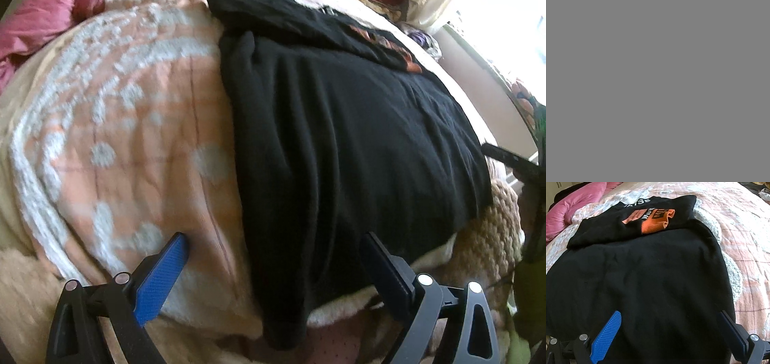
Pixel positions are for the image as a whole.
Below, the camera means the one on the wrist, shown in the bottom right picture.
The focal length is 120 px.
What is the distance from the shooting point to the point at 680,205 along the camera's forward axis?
0.873 ft

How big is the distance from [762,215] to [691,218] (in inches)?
9.19

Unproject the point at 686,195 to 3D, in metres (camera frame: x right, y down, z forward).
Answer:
(0.075, -0.224, 0.294)

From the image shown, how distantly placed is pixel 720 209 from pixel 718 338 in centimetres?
30.2

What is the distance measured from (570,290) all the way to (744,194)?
2.094 ft

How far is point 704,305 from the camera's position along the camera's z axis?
0.13 metres

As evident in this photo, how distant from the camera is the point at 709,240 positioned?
0.572 feet

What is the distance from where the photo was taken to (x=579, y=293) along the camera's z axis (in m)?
0.19

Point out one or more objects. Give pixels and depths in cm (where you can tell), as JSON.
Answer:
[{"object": "black sweater", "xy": [640, 286], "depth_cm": 16.3}, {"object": "orange cuff", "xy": [658, 223], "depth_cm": 22.9}, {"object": "crumpled pink duvet", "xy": [570, 213]}]

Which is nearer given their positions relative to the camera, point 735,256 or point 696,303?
point 696,303

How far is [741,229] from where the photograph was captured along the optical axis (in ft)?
0.63

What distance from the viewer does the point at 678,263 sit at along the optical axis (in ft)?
0.55

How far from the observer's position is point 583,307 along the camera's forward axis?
0.555ft

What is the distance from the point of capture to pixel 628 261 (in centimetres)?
19.2

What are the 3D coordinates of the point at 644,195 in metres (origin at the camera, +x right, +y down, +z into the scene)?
(-0.066, -0.336, 0.449)

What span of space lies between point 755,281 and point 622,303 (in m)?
0.19

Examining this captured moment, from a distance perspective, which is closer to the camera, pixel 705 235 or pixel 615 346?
pixel 615 346

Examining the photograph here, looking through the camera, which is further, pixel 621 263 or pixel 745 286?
pixel 621 263
